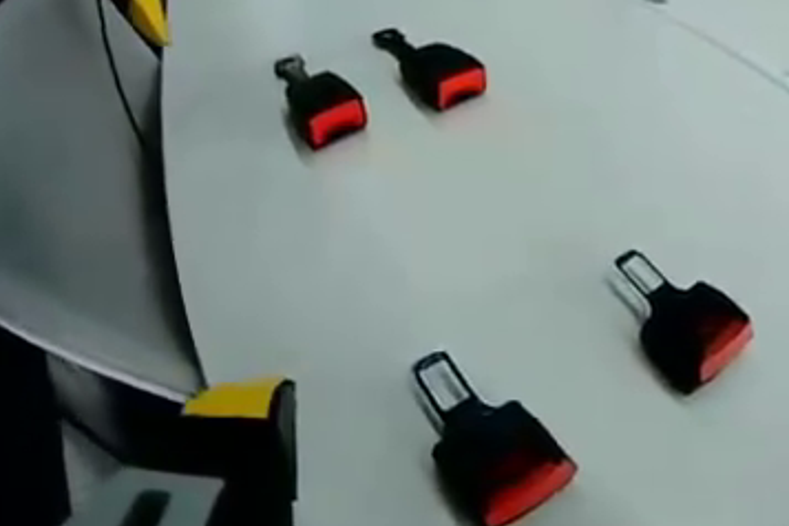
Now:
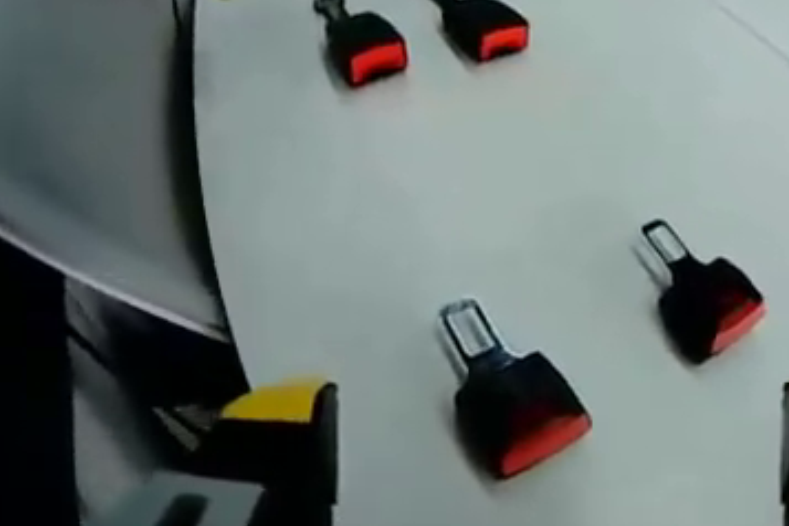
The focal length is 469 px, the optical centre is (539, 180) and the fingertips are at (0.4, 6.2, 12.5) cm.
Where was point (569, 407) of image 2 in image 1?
[551, 455]
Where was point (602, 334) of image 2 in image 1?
[582, 374]
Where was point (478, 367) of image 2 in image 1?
[455, 420]
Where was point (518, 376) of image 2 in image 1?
[496, 427]
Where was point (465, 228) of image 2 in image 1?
[433, 279]
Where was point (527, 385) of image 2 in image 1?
[506, 435]
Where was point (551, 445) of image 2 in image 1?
[536, 495]
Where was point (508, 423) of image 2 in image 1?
[490, 475]
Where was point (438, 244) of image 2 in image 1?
[408, 295]
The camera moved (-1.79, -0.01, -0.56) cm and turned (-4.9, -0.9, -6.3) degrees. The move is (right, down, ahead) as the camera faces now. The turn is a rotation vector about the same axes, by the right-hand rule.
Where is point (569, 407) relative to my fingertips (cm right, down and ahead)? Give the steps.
In image 1: (551, 455)
Lens distortion: too large to triangulate
Depth ≈ 18.4 cm
Right of the camera ≈ 1.3 cm
Down from the camera ≈ 9.8 cm
From the fingertips = (right, down, depth) - fingertips = (1.3, 9.8, 18.4) - (0.4, 6.2, 12.5) = (0.9, 3.6, 5.9) cm
Between the fingers? no
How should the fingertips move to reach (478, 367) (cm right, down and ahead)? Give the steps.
In image 1: (455, 420)
Lens distortion: too large to triangulate
Depth ≈ 20.2 cm
Right of the camera ≈ -2.8 cm
Down from the camera ≈ 8.6 cm
From the fingertips = (right, down, depth) - fingertips = (-2.8, 8.6, 20.2) - (0.4, 6.2, 12.5) = (-3.2, 2.4, 7.7) cm
Between the fingers? no
